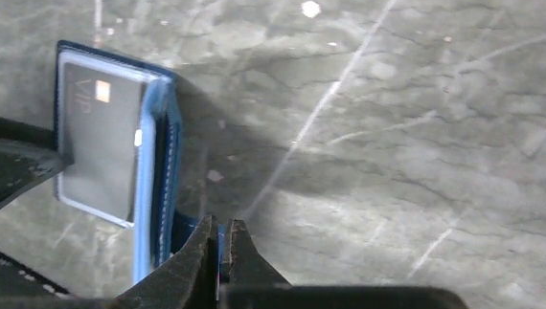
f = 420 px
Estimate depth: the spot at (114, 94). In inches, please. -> 9.0
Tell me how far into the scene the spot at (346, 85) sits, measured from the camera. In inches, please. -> 7.2
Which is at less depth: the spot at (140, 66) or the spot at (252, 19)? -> spot at (252, 19)
